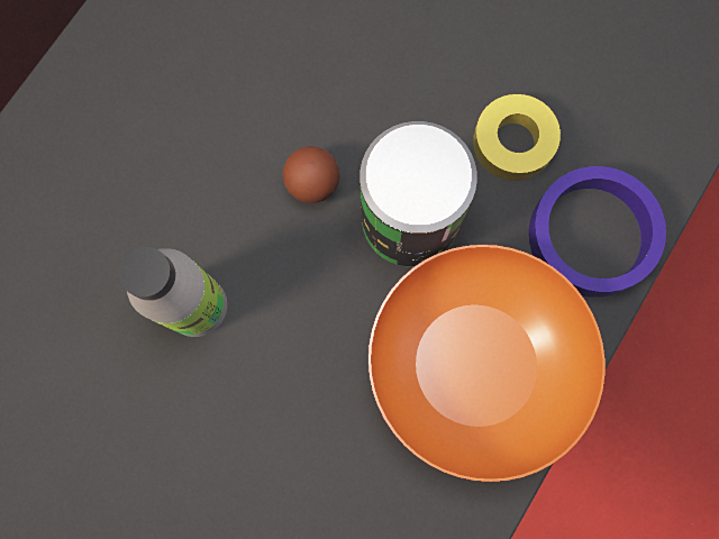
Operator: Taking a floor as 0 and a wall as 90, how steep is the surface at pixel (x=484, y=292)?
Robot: Around 31 deg
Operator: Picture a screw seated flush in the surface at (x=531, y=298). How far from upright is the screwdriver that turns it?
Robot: Around 40 deg
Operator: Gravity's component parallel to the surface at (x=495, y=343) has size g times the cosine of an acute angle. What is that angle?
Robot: Around 90 deg
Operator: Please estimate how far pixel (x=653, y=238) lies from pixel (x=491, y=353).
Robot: Around 0.144 m
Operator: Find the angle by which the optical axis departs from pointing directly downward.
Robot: Around 12 deg
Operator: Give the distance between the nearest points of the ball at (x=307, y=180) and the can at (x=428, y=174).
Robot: Around 0.023 m
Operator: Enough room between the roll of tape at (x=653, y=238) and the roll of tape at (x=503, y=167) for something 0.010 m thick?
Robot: Yes
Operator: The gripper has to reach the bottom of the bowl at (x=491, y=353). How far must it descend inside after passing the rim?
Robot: Around 0.048 m
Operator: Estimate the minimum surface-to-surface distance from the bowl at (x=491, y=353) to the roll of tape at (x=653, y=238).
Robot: Around 0.013 m
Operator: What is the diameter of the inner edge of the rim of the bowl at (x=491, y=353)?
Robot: Around 0.155 m
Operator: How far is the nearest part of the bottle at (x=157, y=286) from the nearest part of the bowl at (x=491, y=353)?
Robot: Around 0.112 m
